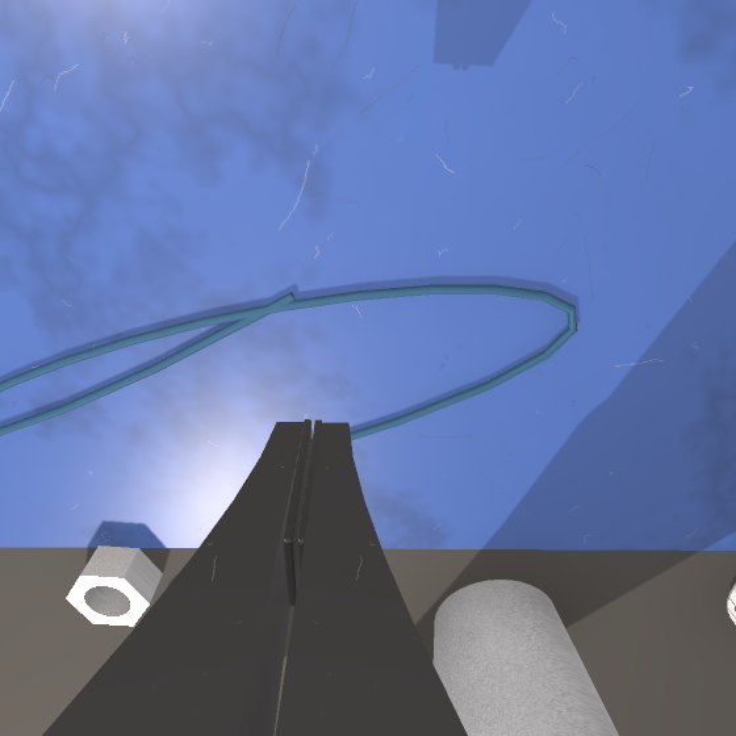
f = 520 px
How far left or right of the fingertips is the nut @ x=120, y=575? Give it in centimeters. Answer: left by 9.5
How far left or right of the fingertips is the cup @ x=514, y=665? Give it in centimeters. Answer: right by 7.0
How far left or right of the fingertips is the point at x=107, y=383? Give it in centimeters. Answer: left by 8.7
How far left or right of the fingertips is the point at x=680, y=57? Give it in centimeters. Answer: right by 10.0
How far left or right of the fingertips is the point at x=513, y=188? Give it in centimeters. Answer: right by 5.8
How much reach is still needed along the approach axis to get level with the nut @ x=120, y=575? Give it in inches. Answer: 2.5
